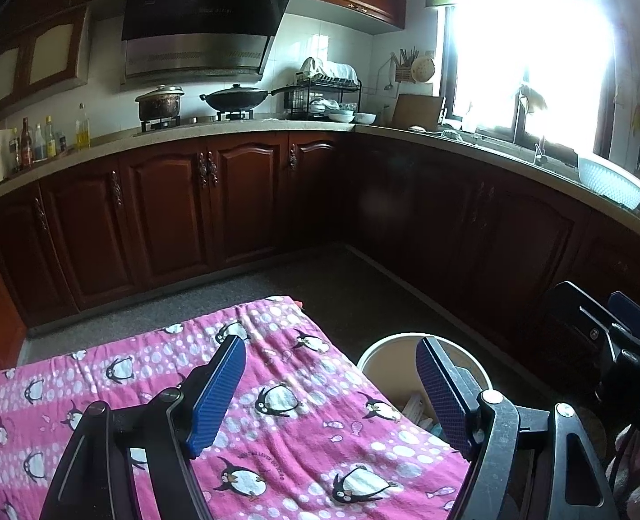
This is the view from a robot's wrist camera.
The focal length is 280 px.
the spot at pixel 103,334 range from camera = 97.1 cm.
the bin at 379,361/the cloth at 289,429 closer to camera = The cloth.
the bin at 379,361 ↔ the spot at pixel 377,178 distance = 108.6 cm.
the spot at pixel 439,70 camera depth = 139.7 cm.
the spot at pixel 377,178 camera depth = 138.5 cm.
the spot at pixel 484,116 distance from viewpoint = 130.8 cm.
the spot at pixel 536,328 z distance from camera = 80.5 cm.
